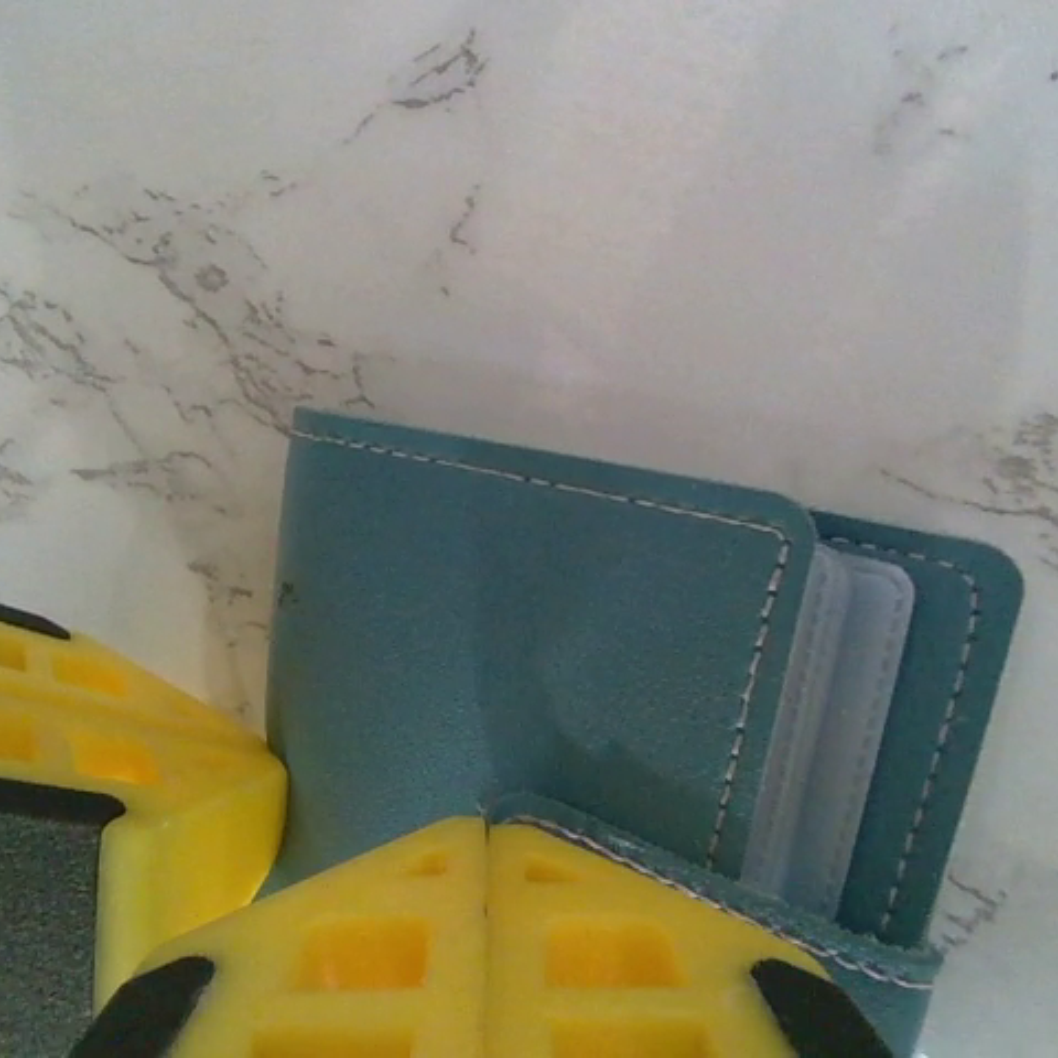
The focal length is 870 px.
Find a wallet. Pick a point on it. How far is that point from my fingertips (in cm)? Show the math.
Where the fingertips would meet: at (485, 871), depth ≈ 9.3 cm
Wallet: at (728, 684), depth ≈ 9.2 cm
Ahead = object depth - fingertip depth = 9.2 - 9.3 = -0.1 cm
Right of the fingertips ≈ 2.6 cm
Down from the fingertips ≈ -2.0 cm
Total distance = sqrt(ahead^2 + right^2 + down^2) = sqrt((-0.1)^2 + 2.6^2 + (-2.0)^2) = 3.3 cm
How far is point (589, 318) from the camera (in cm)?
10.7
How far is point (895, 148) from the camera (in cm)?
9.3
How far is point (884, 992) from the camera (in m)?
0.087
